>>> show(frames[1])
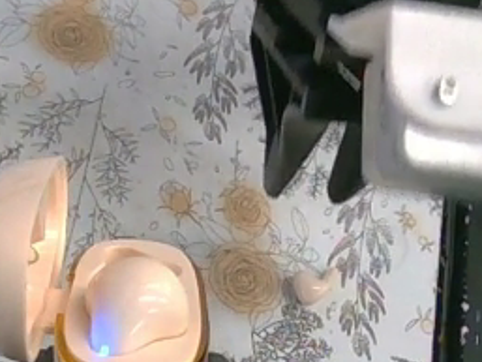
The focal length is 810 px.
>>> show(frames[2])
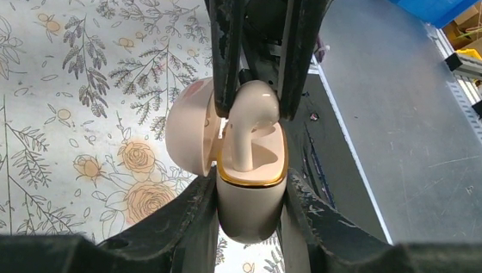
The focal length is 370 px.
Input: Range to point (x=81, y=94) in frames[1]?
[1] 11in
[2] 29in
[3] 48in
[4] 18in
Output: [4]
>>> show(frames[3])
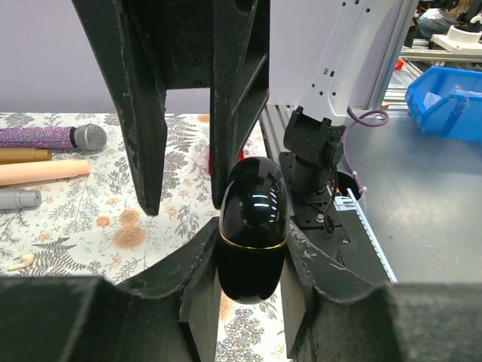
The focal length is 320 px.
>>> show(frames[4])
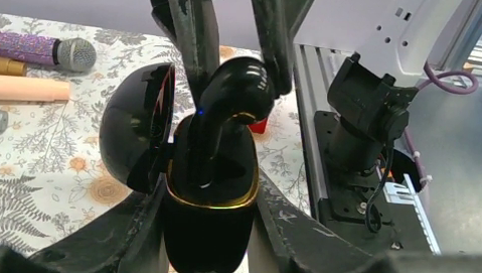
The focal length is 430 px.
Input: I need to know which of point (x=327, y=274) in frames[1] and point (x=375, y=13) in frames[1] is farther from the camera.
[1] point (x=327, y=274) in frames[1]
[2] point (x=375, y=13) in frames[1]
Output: [1]
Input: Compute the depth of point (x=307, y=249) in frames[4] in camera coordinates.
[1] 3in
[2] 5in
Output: [1]
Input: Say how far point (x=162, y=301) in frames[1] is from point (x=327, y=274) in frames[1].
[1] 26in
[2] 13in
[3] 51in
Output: [2]
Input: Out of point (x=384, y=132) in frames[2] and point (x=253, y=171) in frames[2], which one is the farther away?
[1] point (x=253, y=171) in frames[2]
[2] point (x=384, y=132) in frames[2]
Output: [2]
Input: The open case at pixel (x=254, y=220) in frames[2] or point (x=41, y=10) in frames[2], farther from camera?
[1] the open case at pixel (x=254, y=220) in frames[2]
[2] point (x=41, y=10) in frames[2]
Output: [2]
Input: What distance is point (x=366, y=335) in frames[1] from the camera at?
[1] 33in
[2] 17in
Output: [2]
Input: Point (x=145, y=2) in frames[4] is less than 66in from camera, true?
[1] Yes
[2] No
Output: [1]
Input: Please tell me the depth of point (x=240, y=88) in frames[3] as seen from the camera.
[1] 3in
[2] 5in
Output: [2]
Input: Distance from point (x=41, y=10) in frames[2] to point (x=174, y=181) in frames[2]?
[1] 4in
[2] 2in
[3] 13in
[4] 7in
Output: [4]
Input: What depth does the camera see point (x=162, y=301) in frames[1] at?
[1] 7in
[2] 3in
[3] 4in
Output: [3]
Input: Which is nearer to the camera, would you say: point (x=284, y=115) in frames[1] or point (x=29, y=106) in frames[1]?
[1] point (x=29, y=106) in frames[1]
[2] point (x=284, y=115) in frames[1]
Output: [2]
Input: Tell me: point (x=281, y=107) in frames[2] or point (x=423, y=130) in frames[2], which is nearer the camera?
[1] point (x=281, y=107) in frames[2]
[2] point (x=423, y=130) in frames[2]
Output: [1]
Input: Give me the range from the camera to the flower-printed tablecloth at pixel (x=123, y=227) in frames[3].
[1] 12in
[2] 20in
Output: [2]
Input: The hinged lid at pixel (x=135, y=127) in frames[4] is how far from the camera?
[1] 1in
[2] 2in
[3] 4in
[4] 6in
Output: [3]
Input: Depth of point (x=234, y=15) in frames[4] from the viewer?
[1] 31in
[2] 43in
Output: [1]
